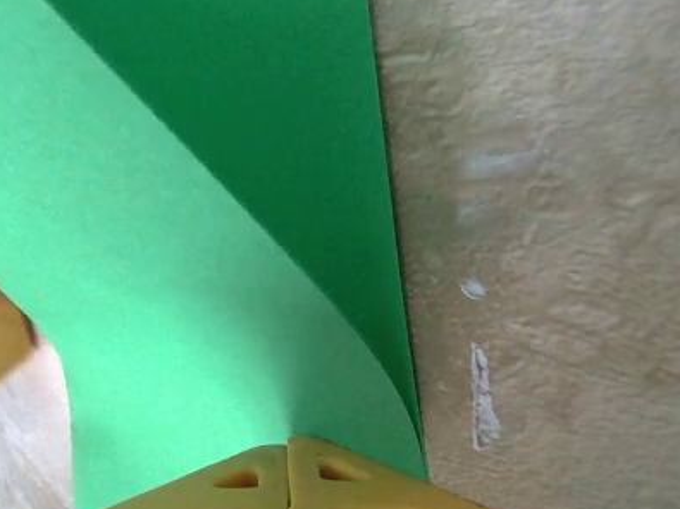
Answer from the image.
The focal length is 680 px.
I want to know how far point (453, 45) is from the camera. Report lengths in millimetres. Tell me briefly.
53 millimeters from the camera.

If I'm looking through this camera, how far away is point (45, 502) (millimetres)? Tell me briefly.
224 millimeters from the camera.

depth from camera for point (30, 172)
Report lengths in millimetres. Tell me briefly.
Roughly 88 millimeters.

What's the camera's distance to point (174, 138) (millimetres)? Answer in a sentence.
It's roughly 67 millimeters from the lens.

Point (21, 214) or point (398, 248), which one's closer? Answer in a sentence.
Point (398, 248) is nearer.

